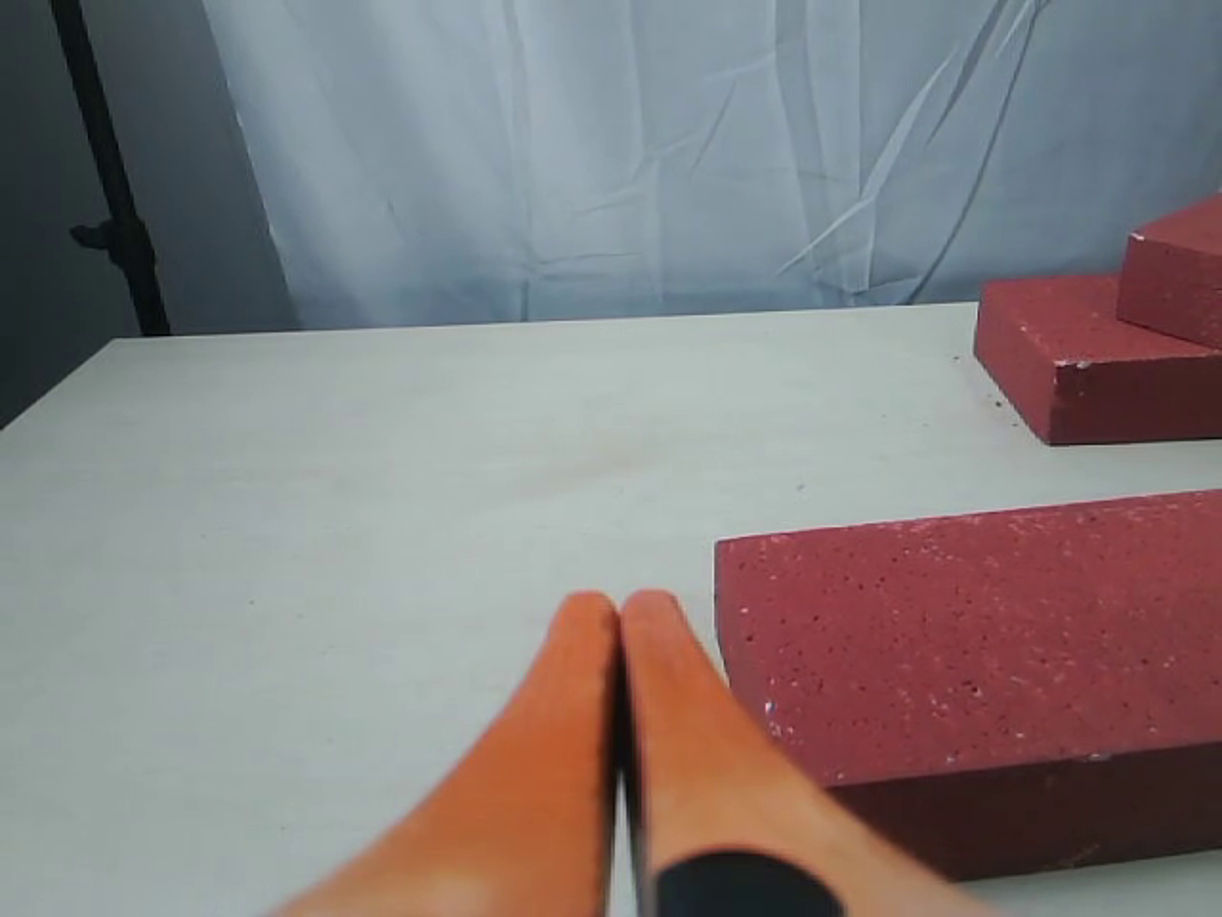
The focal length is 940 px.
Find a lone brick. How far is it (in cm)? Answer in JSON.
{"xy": [995, 648], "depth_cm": 30.6}
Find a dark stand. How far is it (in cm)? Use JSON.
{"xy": [130, 239], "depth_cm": 73.5}
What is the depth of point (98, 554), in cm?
47.8
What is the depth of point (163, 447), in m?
0.572
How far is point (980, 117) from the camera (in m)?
0.693
